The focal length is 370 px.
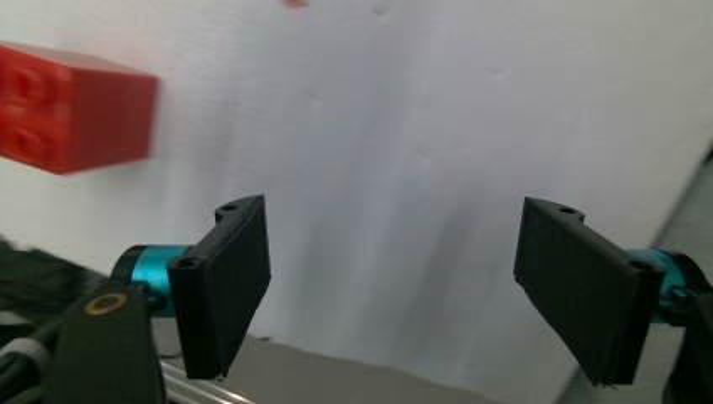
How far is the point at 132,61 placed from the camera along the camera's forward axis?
135 millimetres

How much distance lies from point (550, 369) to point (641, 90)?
0.10 metres

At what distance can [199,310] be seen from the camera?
0.07 m

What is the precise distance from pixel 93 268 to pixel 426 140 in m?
0.15

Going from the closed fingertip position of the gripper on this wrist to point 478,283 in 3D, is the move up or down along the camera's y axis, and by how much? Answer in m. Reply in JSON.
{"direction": "down", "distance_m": 0.024}

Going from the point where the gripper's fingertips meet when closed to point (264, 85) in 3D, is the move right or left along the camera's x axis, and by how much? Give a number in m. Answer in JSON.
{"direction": "left", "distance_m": 0.043}

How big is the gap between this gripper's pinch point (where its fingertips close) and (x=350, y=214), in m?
0.03

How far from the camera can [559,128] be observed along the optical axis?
0.12 m

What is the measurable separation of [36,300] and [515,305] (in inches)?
8.28

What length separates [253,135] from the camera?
0.14 metres

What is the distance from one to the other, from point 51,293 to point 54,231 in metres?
0.03

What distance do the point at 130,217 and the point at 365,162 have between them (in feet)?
0.33

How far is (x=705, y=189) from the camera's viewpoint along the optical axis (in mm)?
118

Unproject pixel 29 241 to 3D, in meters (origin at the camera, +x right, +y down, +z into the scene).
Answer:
(-0.145, 0.018, 0.160)

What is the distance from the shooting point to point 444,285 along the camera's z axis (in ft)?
0.46

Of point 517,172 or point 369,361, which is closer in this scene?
point 517,172

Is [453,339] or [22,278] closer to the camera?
[453,339]

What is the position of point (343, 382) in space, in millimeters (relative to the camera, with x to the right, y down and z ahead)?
(-5, 77, 154)

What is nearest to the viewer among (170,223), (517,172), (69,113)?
(69,113)

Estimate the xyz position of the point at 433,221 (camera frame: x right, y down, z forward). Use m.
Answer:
(0.029, 0.007, 0.133)

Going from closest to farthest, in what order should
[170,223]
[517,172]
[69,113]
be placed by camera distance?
1. [69,113]
2. [517,172]
3. [170,223]

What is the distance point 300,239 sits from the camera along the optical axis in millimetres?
142

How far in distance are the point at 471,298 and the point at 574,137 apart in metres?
0.07

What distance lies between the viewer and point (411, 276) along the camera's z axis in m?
0.14

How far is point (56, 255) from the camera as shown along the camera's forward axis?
0.16m

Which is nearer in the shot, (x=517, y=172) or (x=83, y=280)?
(x=517, y=172)

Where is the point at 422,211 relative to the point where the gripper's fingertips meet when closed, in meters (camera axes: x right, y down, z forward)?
(0.014, -0.003, 0.021)
